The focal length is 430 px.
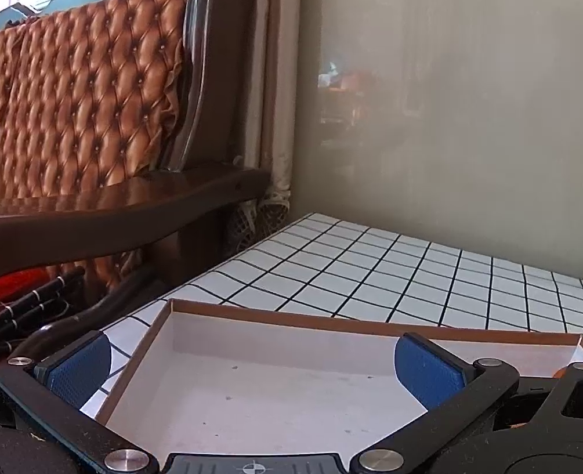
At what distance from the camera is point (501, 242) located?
0.606 meters

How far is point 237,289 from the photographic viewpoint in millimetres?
432

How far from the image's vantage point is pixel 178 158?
0.569m

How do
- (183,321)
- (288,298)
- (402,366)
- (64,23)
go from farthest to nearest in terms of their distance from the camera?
1. (64,23)
2. (288,298)
3. (183,321)
4. (402,366)

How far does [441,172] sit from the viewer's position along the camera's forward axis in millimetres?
626

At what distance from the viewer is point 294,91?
67.3cm

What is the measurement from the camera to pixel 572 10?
0.466 meters

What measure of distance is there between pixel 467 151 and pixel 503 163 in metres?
0.058

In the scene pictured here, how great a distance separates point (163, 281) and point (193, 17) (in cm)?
37.3

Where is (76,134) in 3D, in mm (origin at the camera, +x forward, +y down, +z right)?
(627, -166, -345)

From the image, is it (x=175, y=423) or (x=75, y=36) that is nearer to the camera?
(x=175, y=423)

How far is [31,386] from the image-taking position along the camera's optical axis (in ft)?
0.246

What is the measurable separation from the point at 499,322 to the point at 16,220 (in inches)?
18.13

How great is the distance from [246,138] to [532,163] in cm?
44.7

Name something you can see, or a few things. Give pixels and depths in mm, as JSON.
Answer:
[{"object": "broad armrest", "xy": [23, 237], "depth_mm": 303}]

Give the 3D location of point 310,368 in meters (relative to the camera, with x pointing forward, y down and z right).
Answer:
(0.312, 0.097, 0.015)

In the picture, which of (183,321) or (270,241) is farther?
(270,241)

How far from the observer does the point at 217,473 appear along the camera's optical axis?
5.8 centimetres
